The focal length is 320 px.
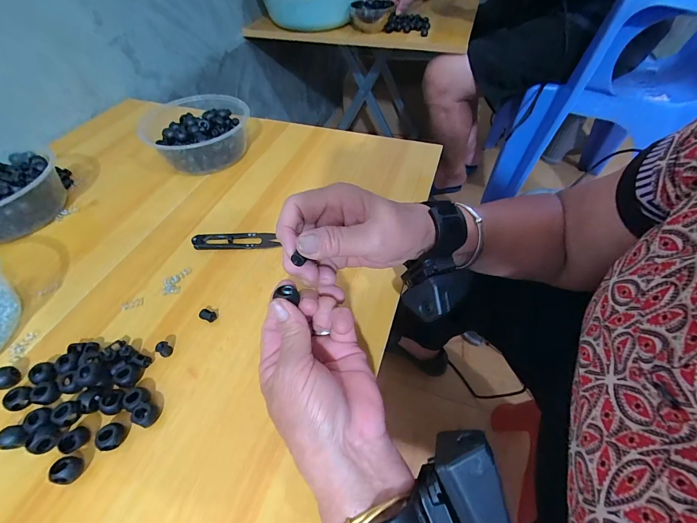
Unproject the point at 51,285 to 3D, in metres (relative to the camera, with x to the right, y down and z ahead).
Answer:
(-0.293, 0.024, 0.313)

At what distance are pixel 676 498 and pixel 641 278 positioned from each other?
0.11 m

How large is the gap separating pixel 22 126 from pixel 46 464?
48.9 cm

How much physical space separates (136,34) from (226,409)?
66.9cm

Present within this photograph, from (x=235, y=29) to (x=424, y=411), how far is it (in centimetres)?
98.5

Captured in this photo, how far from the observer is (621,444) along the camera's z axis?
0.16 meters

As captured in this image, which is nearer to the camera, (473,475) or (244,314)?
(473,475)

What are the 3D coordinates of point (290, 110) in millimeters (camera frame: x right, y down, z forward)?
(-192, -496, 1039)

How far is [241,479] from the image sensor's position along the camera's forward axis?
0.690 ft

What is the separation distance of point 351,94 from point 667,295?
1260mm

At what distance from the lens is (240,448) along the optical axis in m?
0.22

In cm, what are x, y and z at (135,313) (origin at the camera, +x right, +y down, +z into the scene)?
(-19.8, 4.8, 29.5)

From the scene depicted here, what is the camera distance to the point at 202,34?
0.68 metres

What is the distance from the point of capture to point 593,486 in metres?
0.16

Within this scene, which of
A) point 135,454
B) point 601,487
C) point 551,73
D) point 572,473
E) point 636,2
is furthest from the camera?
point 551,73

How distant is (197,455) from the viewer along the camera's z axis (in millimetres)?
223

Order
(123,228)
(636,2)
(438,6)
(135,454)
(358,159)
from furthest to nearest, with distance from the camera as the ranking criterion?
(438,6)
(636,2)
(358,159)
(123,228)
(135,454)

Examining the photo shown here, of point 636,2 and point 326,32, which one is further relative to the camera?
point 326,32

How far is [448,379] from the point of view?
0.71 meters

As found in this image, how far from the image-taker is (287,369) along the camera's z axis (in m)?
0.18

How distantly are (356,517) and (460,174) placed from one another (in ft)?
3.42

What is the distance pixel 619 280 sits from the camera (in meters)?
0.21

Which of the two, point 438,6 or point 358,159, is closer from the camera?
point 358,159
